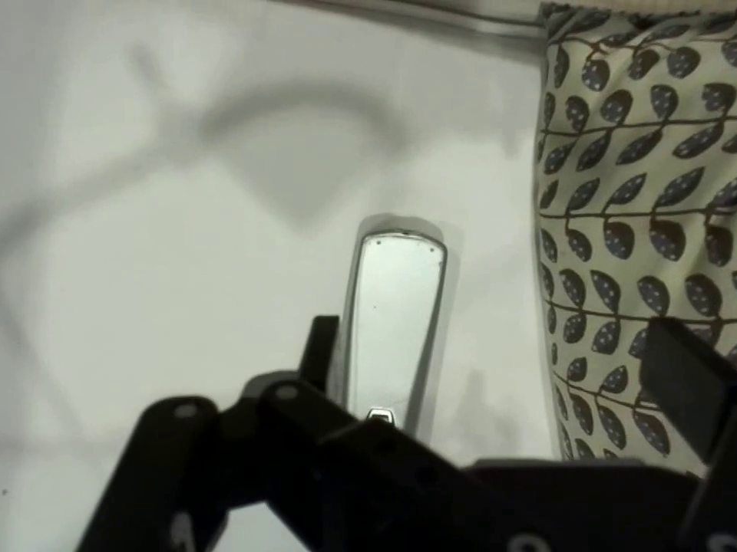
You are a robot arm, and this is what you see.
estimated 3D distance, pixel x=359, y=132 to pixel x=530, y=475 (centimetres) = 22.8
estimated 3D distance, pixel x=170, y=215 to pixel x=294, y=73 (centimetres) = 9.5
estimated 3D distance, pixel x=46, y=167 to pixel x=434, y=96 (centimetres) = 19.6
